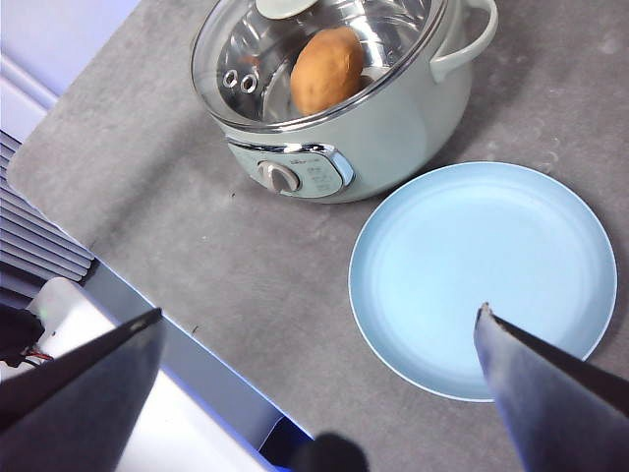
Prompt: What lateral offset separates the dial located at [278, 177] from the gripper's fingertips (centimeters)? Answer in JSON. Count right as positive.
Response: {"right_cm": -4}

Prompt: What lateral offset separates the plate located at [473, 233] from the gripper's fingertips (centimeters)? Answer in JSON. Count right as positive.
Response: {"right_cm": 13}

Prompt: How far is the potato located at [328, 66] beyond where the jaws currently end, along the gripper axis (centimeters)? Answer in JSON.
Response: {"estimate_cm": 31}

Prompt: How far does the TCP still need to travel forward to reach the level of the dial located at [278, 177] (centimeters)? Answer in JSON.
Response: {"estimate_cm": 26}

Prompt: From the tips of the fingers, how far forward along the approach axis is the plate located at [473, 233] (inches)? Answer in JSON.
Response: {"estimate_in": 10}

